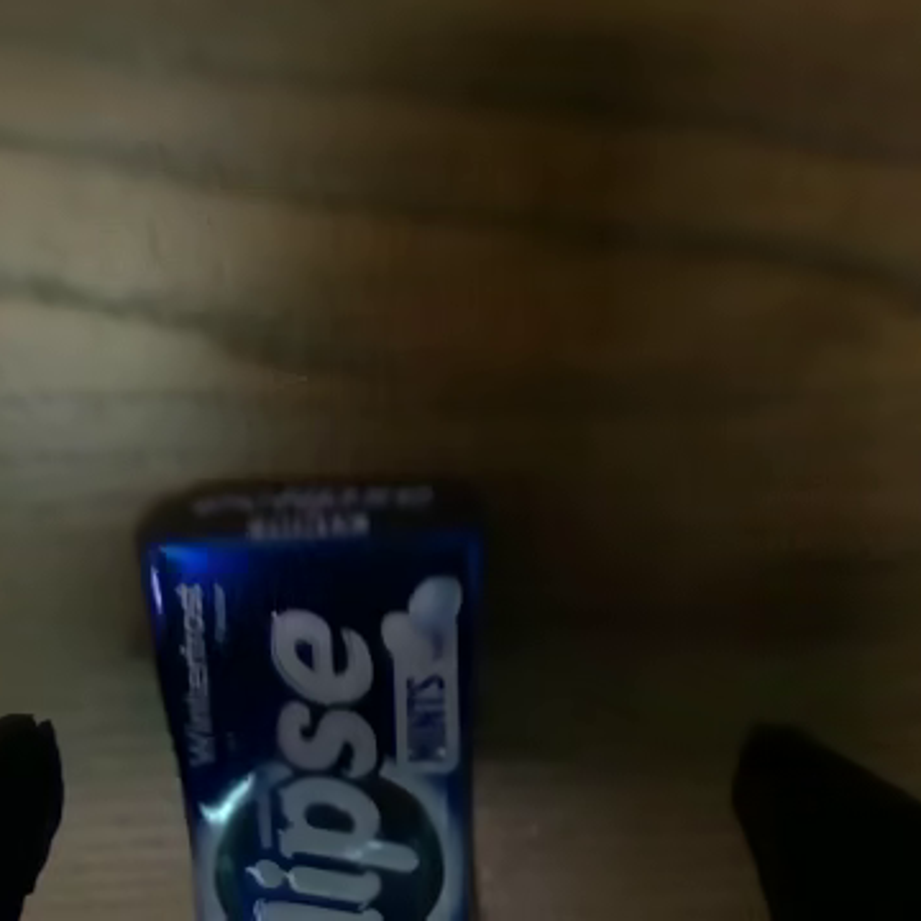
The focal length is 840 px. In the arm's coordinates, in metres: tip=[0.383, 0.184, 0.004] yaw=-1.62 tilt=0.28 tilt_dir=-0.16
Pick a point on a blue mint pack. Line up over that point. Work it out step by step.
Blue mint pack: at (321, 692)
Going straight down, the gripper lands at: (410, 725)
Error right in the picture ≈ -0.010 m
Error up in the picture ≈ 0.008 m
Picture right, in the arm's axes = (cos(yaw), sin(yaw)) = (cos(-1.62), sin(-1.62)) = (-0.049, -0.999)
Picture up, in the arm's axes = (-sin(yaw), cos(yaw)) = (0.999, -0.049)
Move = error right × picture right + error up × picture up = -0.010 × (-0.049, -0.999) + 0.008 × (0.999, -0.049) = (0.008, 0.010) m
Target = tip + move = (0.383, 0.184) + (0.008, 0.010) = (0.391, 0.194) m
Length of the move = √(0.008² + 0.010²) = 0.013 m
Lined up to begin with (within 0.02 m)? 0.013 < 0.02, so yes
